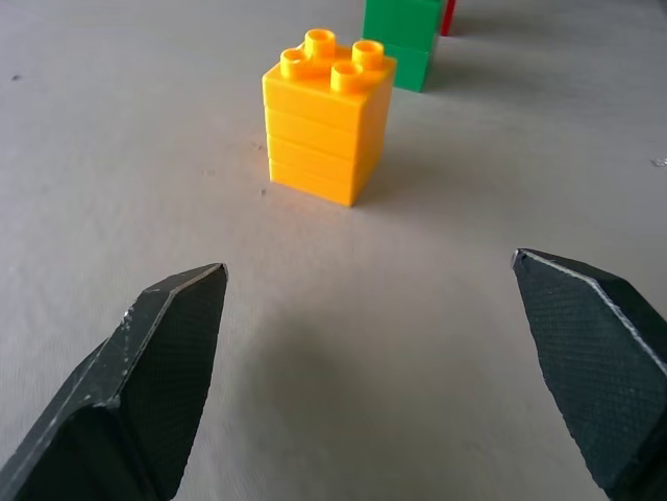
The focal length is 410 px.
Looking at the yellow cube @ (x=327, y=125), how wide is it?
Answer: 1.6 inches.
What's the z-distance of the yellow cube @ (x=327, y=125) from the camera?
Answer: 4.9 inches.
